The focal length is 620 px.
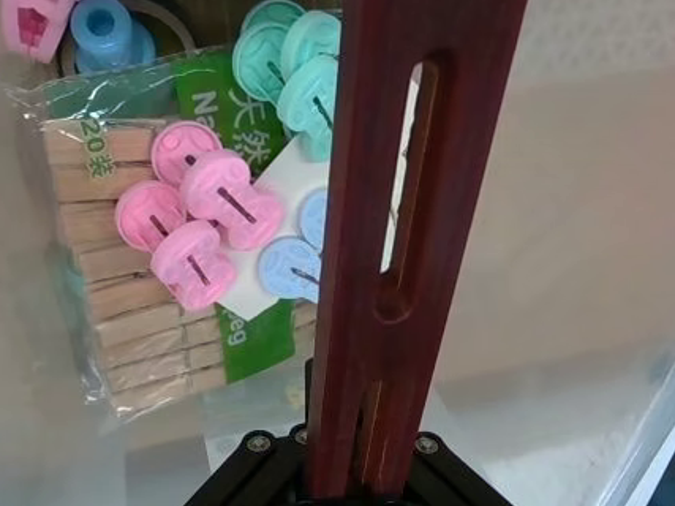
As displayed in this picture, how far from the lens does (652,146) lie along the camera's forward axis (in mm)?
322

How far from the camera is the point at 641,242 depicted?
361 millimetres

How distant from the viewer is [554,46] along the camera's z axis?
274mm

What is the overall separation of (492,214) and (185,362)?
0.548 feet

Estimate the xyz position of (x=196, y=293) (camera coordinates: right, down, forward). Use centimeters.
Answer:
(-5.1, 1.5, 22.2)

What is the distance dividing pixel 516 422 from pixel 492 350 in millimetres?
68

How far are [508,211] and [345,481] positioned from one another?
0.22 metres

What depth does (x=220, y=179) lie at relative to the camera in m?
0.20

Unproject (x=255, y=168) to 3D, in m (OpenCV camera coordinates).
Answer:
(-0.030, -0.031, 0.230)

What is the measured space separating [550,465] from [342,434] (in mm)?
352

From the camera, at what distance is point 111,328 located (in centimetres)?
23.1

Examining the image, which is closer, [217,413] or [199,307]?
[199,307]

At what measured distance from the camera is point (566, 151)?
30.9 cm

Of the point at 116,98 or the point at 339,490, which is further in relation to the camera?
the point at 116,98

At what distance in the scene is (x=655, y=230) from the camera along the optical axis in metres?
0.36

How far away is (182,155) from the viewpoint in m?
0.21

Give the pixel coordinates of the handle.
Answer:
(424,162)
